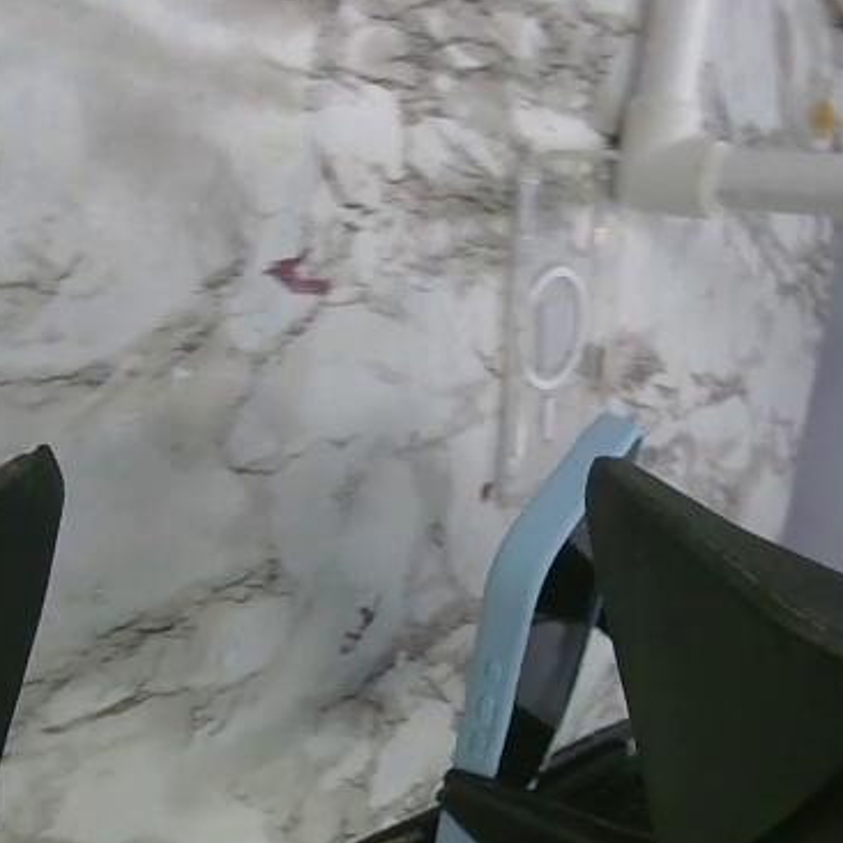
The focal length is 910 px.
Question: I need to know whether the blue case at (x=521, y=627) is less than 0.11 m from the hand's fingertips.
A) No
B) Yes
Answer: B)

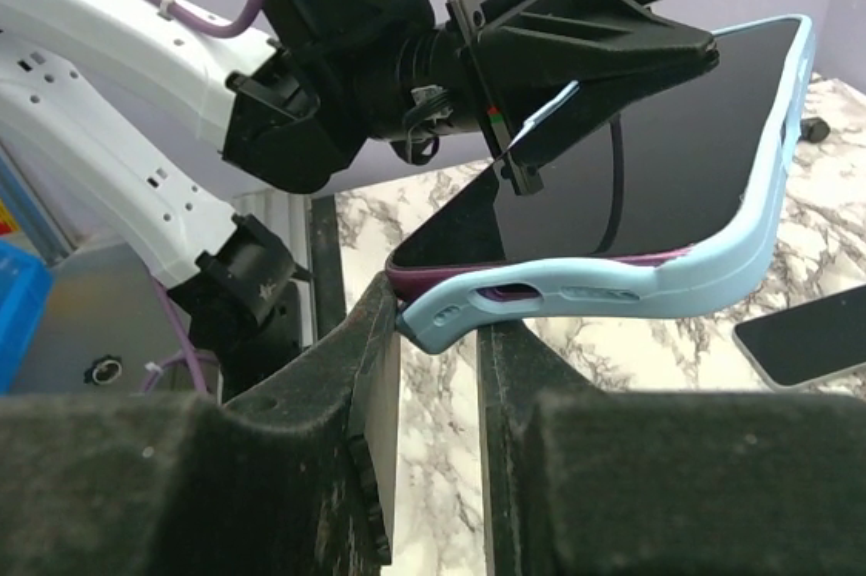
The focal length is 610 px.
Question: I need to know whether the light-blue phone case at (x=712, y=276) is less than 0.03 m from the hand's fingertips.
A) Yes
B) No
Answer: B)

